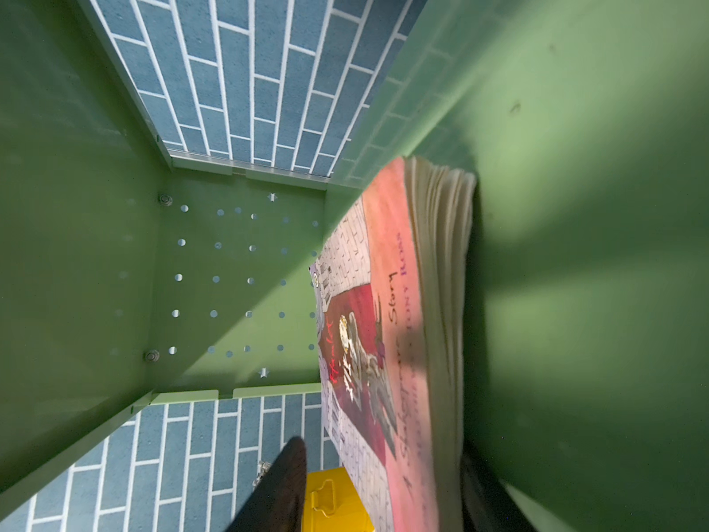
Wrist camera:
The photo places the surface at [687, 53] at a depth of 0.047 m.
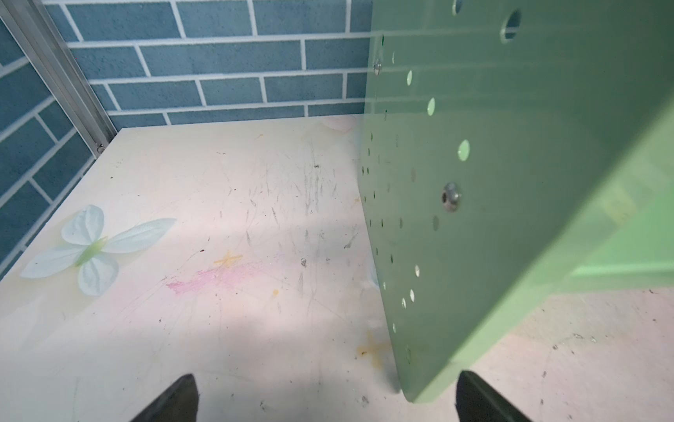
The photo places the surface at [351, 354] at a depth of 0.171 m.
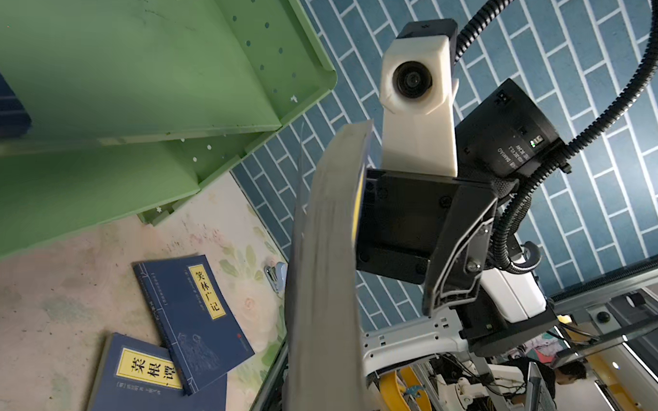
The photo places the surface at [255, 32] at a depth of 0.405 m.
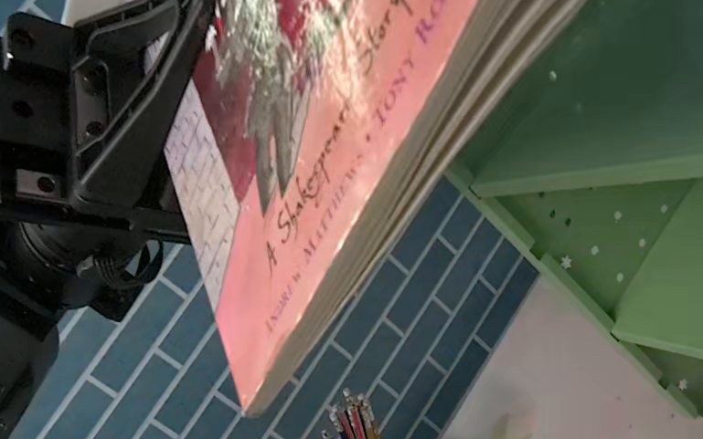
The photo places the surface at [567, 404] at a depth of 0.603 m.
